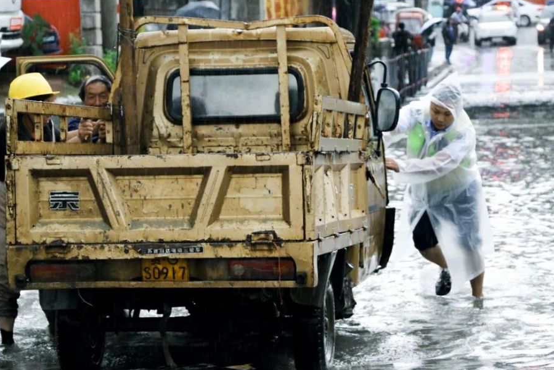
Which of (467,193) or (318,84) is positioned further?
(467,193)

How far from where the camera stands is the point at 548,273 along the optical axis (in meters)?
10.6

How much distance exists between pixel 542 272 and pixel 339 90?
3.30 m

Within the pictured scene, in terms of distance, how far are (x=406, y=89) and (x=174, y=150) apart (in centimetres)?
2304

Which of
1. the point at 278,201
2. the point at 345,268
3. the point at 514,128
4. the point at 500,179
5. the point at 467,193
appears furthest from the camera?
the point at 514,128

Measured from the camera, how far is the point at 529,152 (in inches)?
759

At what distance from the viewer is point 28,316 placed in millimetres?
9437

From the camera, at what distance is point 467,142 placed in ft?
31.5

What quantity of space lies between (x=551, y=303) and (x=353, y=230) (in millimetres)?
2683

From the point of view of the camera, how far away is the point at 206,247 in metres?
6.49

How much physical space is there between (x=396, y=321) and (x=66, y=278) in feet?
10.8

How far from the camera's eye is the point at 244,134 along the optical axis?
8.29 m

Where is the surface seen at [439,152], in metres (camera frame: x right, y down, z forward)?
(1.26, -0.25, 9.50)

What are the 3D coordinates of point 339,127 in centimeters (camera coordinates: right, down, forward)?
(37, -34, 737)

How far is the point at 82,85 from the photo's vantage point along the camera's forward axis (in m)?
9.01

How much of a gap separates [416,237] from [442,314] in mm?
796

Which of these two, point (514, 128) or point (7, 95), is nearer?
point (7, 95)

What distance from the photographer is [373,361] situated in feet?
25.7

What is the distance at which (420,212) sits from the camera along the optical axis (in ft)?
32.5

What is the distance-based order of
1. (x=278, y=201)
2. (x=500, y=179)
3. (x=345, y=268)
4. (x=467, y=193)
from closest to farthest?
1. (x=278, y=201)
2. (x=345, y=268)
3. (x=467, y=193)
4. (x=500, y=179)

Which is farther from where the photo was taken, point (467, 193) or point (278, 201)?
point (467, 193)

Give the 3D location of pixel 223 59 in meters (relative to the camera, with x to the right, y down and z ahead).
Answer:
(-0.37, -0.86, 8.41)

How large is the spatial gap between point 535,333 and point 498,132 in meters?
14.2
